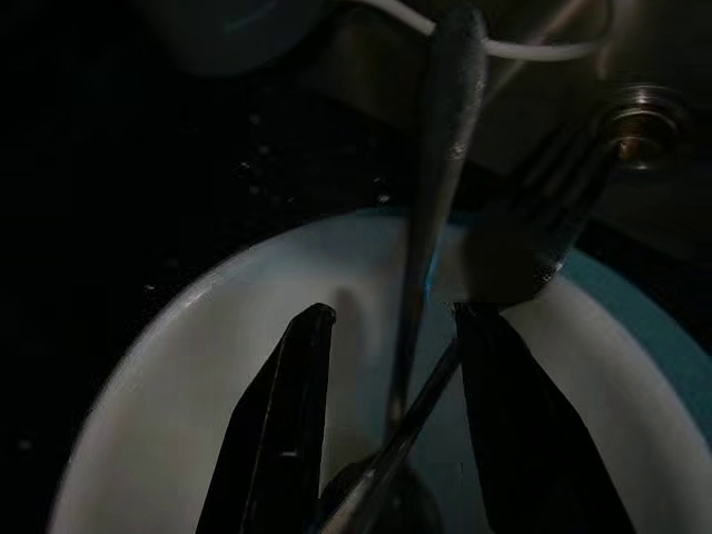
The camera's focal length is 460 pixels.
### In terms of distance from the camera, does the surface at (315, 484) exceed the surface at (688, 462)?
no

### From the camera, how far is the surface at (243, 277)? (in meters)
About 0.137 m from the camera.

### The surface at (688, 462) from the surface at (463, 272), distance? (in meters)
roughly 0.060 m

### Depth reading at the surface at (439, 391)? (in meters)
Looks like 0.106 m.

### Ranking the surface at (468, 48) and the surface at (266, 181) by distance from the camera, which comes out farther?
The surface at (266, 181) is further.

### What's the depth to the surface at (463, 272)? (in meters)
Estimated at 0.108 m.

### From the surface at (315, 484), how far is the surface at (468, 48)? (in meters)
Roughly 0.090 m.

